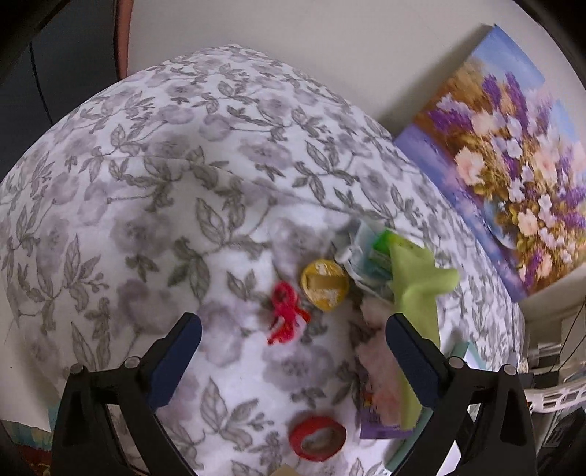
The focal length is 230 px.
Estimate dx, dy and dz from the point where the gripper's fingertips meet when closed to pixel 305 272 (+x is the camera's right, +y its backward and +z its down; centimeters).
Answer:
(1.4, -9.2, -1.4)

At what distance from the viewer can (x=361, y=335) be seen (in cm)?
23.4

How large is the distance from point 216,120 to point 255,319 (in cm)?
27.7

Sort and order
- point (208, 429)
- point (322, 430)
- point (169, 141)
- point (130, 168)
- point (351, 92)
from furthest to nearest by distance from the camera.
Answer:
point (351, 92), point (169, 141), point (130, 168), point (322, 430), point (208, 429)

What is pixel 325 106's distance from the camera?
0.371m

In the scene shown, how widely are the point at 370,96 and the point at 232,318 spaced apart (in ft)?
1.698

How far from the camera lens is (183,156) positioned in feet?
0.782

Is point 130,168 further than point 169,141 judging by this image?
No

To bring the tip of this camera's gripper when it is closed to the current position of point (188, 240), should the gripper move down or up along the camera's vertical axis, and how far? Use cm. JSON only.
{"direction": "up", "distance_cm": 4.6}

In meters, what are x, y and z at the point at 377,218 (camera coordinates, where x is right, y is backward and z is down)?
(0.123, -0.304, -0.048)

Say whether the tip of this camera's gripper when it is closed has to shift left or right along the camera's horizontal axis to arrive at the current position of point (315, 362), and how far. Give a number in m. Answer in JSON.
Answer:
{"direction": "right", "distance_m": 0.024}

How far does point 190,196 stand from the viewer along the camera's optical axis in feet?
0.740

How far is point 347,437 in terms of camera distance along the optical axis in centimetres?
18.5

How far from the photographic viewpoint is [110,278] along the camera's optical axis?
169mm

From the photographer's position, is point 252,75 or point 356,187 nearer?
point 356,187

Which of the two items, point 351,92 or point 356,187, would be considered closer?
point 356,187

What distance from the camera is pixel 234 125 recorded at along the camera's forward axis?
0.927ft

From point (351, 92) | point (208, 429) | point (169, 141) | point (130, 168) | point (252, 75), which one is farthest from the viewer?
point (351, 92)

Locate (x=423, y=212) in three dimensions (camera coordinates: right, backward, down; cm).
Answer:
(23.5, -35.0, -6.9)

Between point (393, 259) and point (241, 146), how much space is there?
0.233 meters

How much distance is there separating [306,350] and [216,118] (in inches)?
12.94

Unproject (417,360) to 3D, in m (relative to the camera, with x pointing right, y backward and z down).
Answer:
(0.050, -0.072, 0.044)

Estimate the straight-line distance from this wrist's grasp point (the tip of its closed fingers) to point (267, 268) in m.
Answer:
0.101

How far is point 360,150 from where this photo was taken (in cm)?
35.0

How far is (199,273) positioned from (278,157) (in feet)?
0.597

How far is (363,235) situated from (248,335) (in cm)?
16.1

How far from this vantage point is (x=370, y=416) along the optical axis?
18.4 cm
